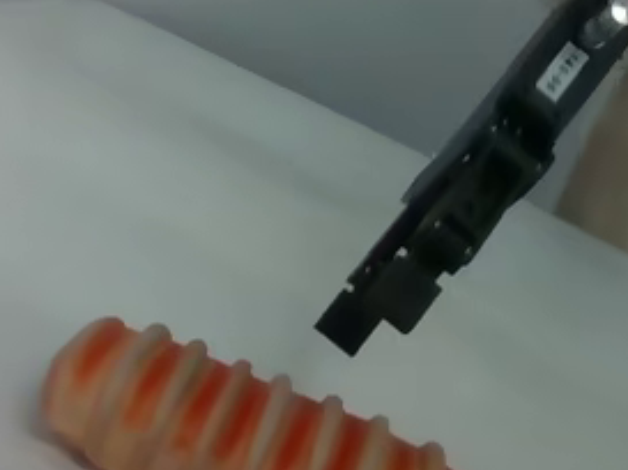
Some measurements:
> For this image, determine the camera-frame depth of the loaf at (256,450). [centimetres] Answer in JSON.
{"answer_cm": 40.7}
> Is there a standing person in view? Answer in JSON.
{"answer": false}
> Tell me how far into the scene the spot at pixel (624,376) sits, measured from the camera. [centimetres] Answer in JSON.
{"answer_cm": 65.4}
